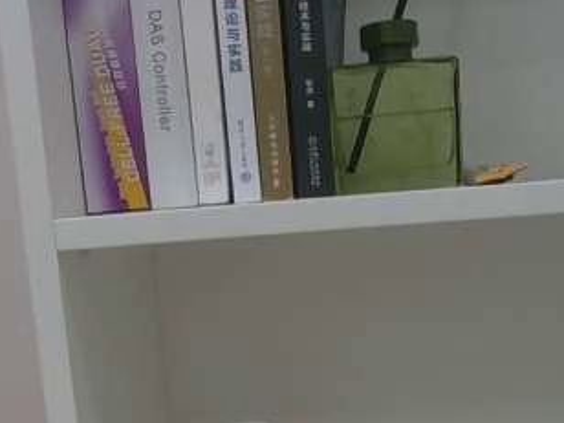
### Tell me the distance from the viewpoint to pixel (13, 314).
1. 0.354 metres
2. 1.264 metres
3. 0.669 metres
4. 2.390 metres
3

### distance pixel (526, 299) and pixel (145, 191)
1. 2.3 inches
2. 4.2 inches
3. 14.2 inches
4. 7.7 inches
3

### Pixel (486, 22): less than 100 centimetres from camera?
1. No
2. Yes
2

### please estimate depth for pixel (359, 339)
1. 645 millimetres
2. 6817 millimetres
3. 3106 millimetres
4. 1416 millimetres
1

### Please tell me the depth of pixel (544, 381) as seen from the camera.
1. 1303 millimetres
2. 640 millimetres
2

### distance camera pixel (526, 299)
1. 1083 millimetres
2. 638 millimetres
2

